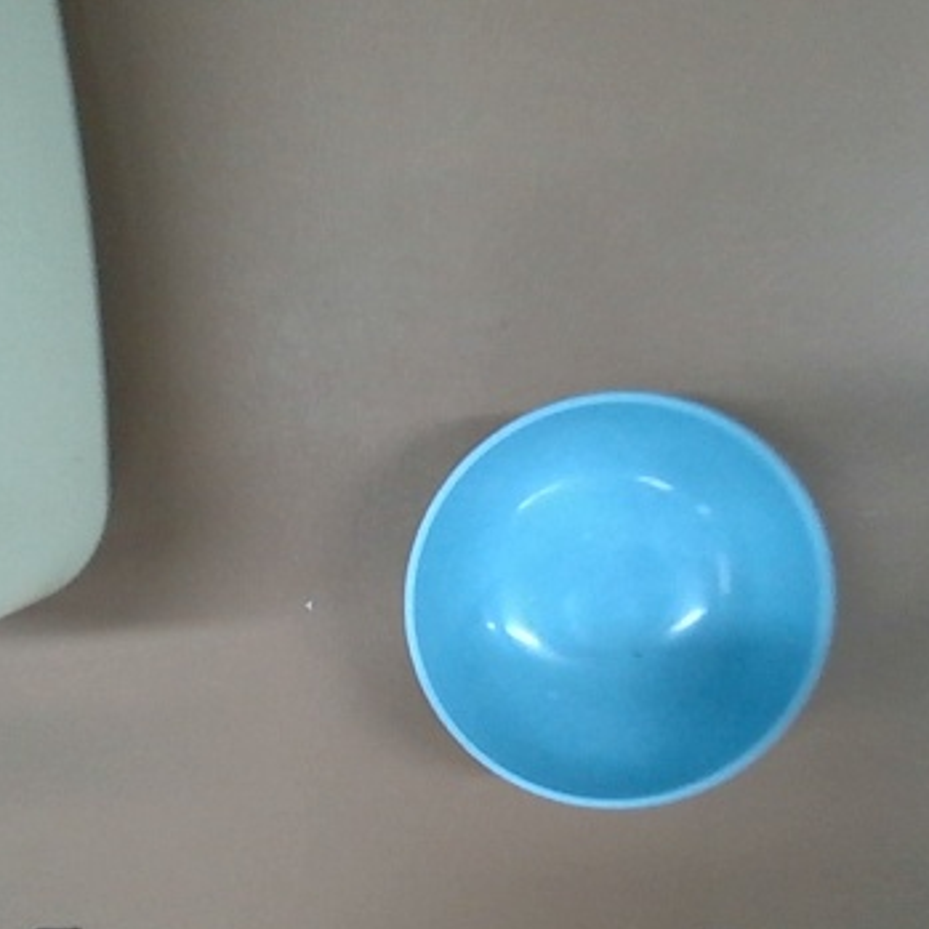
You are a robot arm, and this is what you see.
Could you tell me whether the blue bowl would fit into a gap 0.08m wide? Write 1 for yes and 0 for no.
Answer:
0
